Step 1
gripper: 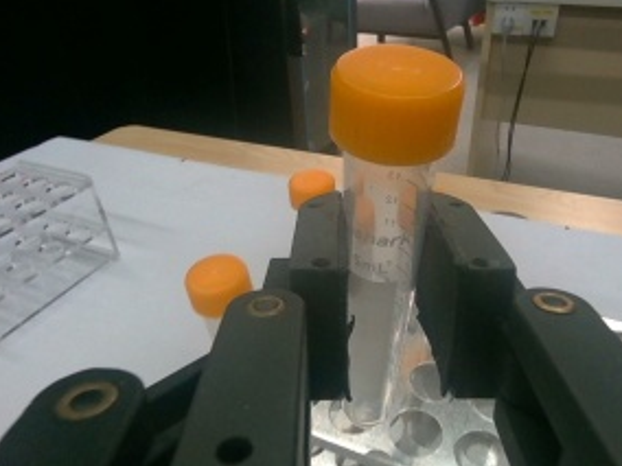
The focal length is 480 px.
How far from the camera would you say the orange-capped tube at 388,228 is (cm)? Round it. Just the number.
8
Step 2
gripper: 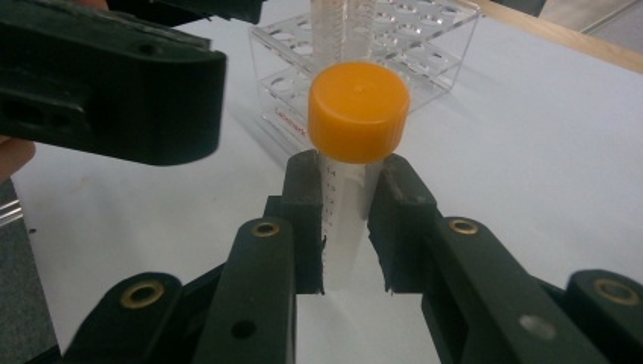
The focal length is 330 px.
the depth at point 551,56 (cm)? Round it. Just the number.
34
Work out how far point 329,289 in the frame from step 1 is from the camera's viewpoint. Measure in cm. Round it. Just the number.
8
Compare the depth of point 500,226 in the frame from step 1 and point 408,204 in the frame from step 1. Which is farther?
point 500,226 in the frame from step 1
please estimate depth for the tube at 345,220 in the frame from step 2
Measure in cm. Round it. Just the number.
10
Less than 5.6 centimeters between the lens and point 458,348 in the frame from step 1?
nope
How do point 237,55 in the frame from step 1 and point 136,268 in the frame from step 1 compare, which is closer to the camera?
point 136,268 in the frame from step 1
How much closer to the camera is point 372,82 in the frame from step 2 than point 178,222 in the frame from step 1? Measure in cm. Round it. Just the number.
37
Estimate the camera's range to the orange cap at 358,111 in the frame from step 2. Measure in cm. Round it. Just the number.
7
